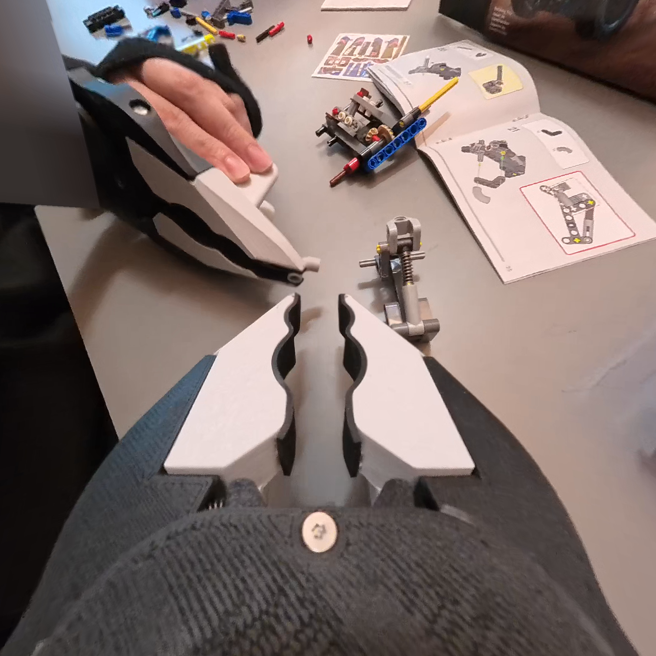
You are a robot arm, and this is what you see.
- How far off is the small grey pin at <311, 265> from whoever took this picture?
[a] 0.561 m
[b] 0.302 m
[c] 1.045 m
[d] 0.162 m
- d
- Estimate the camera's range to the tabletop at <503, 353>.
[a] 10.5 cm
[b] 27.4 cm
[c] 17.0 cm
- c
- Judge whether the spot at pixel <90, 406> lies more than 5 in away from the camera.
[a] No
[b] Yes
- b
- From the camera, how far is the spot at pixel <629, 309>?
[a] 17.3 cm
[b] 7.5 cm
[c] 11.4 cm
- a
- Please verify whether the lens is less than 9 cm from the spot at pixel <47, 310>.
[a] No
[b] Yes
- a
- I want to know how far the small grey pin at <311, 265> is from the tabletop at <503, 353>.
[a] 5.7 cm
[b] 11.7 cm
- b
